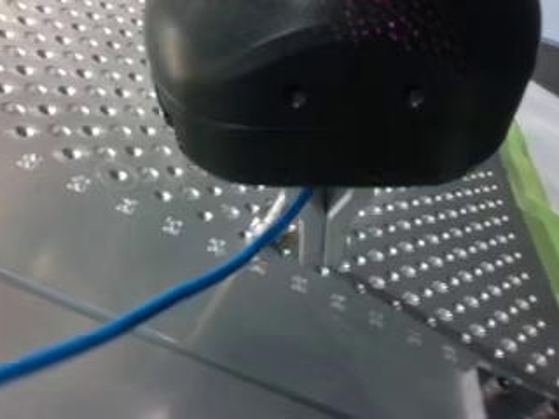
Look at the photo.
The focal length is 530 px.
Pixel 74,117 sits twenty-four centimetres from the camera.
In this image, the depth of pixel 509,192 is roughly forty-two centimetres.
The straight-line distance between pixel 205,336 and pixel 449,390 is eleven centimetres.
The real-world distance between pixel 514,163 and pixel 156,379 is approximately forty-one centimetres.
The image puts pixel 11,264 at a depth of seventeen centimetres.
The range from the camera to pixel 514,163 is forty-eight centimetres.
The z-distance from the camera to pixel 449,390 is twenty-three centimetres.
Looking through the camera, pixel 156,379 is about seventeen centimetres away.
